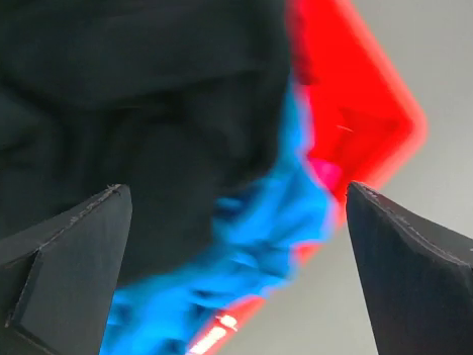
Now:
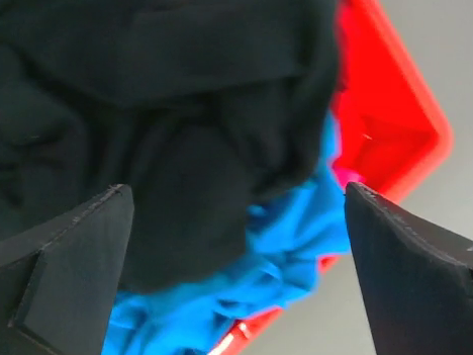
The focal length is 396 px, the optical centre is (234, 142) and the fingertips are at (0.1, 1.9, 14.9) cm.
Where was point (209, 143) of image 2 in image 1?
[174, 139]
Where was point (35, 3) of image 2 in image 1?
[6, 14]
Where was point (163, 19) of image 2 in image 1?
[122, 23]
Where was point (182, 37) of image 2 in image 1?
[141, 39]
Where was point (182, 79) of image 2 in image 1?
[142, 79]
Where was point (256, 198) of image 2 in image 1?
[225, 191]
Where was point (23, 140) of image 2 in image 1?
[2, 145]
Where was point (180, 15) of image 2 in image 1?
[141, 19]
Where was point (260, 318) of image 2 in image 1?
[240, 308]
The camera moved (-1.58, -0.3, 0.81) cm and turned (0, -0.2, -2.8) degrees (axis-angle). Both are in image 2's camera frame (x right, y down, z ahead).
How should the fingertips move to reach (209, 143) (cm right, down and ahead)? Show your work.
Same point in image 1: (174, 139)
Lens distortion: small
With the camera's turn undone = (174, 139) rotated by (0, 0.2, 2.8) degrees = (176, 136)
Disparity in x = 176 − 209 = -33 px
Pixels from centre = 176 − 234 = -58 px
Depth = (focal length × move right − pixels from centre × move ahead) ÷ disparity = (396 × (-1.58) − (-58) × 0.81) ÷ (-33) = (-625.68 − (-46.98)) ÷ (-33) = -578.7 ÷ (-33) = 17.5 cm
Right of the camera = (x − centre x) × depth ÷ focal length = (209 − 234) × 17.5 ÷ 396 = -1.1 cm
Down from the camera = (y − centre y) × depth ÷ focal length = (143 − 142) × 17.5 ÷ 396 = 0.0 cm
Offset = (right, down, depth) − fingertips = (-1.1, 0.0, 17.5) − (0.1, 1.9, 14.9) = (-1.2, -1.9, 2.6) cm
Is that point where the fingertips would close? no
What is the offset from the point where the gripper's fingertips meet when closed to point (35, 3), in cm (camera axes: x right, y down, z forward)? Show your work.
Same point in image 1: (6, 14)
Lens distortion: small
With the camera's turn undone = (6, 14) rotated by (0, 0.2, 2.8) degrees = (14, 3)
Disparity in x = 14 − 35 = -21 px
Pixels from centre = 14 − 234 = -220 px
Depth = (focal length × move right − pixels from centre × move ahead) ÷ disparity = (396 × (-1.58) − (-220) × 0.81) ÷ (-21) = (-625.68 − (-178.2)) ÷ (-21) = -447.48 ÷ (-21) = 21.3 cm
Right of the camera = (x − centre x) × depth ÷ focal length = (35 − 234) × 21.3 ÷ 396 = -10.7 cm
Down from the camera = (y − centre y) × depth ÷ focal length = (3 − 142) × 21.3 ÷ 396 = -7.5 cm
Offset = (right, down, depth) − fingertips = (-10.7, -7.5, 21.3) − (0.1, 1.9, 14.9) = (-10.8, -9.4, 6.4) cm
Is that point where the fingertips would close? no
